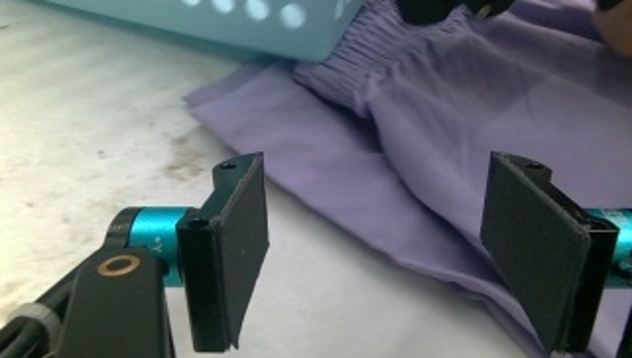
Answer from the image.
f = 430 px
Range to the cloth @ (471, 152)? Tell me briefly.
Depth: 6.6 inches.
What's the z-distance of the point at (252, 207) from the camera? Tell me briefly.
It's about 3.6 inches away.
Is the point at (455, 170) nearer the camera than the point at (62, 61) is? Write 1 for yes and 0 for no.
1
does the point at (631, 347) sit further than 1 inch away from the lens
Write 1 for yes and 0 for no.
1
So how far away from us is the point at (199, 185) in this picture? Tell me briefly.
About 6.2 inches.
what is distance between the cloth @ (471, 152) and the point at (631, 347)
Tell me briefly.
About 4.2 inches, straight-line.
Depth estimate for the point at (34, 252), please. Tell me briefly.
That's 5.4 inches.
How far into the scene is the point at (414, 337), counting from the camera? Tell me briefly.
5.2 inches from the camera.
